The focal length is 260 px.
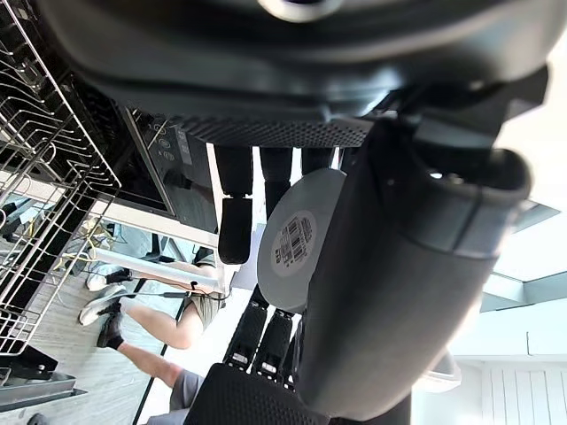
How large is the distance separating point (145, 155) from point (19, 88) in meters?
0.163

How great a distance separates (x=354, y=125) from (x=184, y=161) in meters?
0.376

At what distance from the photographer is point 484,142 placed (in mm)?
47

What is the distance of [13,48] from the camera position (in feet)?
0.933

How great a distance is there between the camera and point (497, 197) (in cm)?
4.3

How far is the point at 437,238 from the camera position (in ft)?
0.148

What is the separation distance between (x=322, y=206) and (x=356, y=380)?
0.058 meters

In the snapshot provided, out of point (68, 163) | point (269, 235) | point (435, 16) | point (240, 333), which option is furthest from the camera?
point (68, 163)

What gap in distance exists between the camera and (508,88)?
0.146ft

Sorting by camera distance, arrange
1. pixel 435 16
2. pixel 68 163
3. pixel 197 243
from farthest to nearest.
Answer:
pixel 197 243
pixel 68 163
pixel 435 16

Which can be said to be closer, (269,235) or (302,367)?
(302,367)

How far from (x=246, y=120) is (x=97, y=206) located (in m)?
0.599

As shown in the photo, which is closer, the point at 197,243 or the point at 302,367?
the point at 302,367

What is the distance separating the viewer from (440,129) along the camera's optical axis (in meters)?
0.046

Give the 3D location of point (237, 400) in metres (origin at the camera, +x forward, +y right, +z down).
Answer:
(0.150, -0.033, 0.099)

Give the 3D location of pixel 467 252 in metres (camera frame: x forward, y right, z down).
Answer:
(0.046, 0.029, 0.005)

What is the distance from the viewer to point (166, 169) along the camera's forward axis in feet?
1.392

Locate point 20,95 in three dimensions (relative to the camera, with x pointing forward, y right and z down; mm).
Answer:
(339, -365, -173)

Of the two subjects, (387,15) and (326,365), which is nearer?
(387,15)

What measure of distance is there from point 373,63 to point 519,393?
291.4 cm

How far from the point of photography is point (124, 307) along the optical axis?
60.54 inches

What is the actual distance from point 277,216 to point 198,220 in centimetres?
46.8

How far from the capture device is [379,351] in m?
0.058
